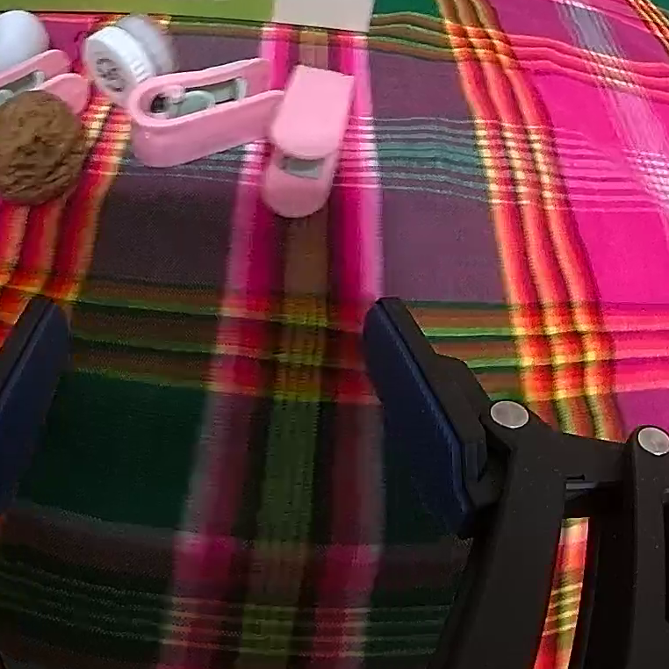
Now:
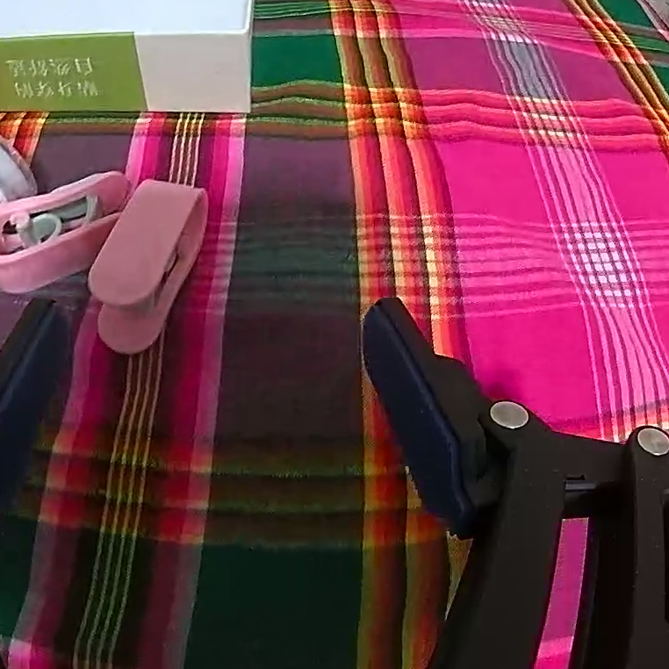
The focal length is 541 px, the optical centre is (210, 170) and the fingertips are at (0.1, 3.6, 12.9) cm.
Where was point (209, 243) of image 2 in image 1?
[350, 132]
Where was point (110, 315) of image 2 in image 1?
[277, 181]
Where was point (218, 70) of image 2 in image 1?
out of view
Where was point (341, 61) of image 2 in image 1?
[437, 2]
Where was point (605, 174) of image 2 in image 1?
[661, 119]
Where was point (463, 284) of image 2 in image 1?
[568, 183]
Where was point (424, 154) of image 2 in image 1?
[520, 80]
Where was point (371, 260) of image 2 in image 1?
[492, 156]
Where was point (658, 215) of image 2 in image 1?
out of view
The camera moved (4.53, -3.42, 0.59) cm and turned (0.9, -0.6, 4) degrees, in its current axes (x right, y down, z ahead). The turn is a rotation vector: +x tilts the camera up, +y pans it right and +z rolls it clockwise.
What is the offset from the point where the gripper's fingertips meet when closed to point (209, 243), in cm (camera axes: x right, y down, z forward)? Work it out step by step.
In image 1: (350, 132)
Lens distortion: small
Corrected for the turn = (350, 132) rotated by (-0.9, 0.6, -4) degrees = (353, 131)
Disparity in x = 353 - 209 = 144 px
Pixels from centre = 353 - 210 = 143 px
Depth = (focal length * move right - pixels from centre * move ahead) / disparity = (541 * 4.53 - 143 * 0.59) / 144 = (2450.73 - 84.37) / 144 = 2366.36 / 144 = 16.4 cm
Right of the camera = (x - centre x) * depth / focal length = (209 - 210) * 16.4 / 541 = 0.0 cm
Down from the camera = (y - centre y) * depth / focal length = (243 - 170) * 16.4 / 541 = 2.2 cm
Offset = (right, down, depth) - fingertips = (0.0, 2.2, 16.4) - (0.1, 3.6, 12.9) = (-0.1, -1.4, 3.5) cm
Between the fingers? no
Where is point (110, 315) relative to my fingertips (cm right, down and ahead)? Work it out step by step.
In image 1: (277, 181)
Lens distortion: small
Corrected for the turn = (277, 181) rotated by (-0.9, 0.6, -4) degrees = (284, 185)
Disparity in x = 284 - 110 = 174 px
Pixels from centre = 284 - 210 = 74 px
Depth = (focal length * move right - pixels from centre * move ahead) / disparity = (541 * 4.53 - 74 * 0.59) / 174 = (2450.73 - 43.66) / 174 = 2407.07 / 174 = 13.8 cm
Right of the camera: about -2.7 cm
Down from the camera: about 3.9 cm
Offset = (right, down, depth) - fingertips = (-2.7, 3.9, 13.8) - (0.1, 3.6, 12.9) = (-2.8, 0.3, 0.9) cm
Between the fingers? maybe
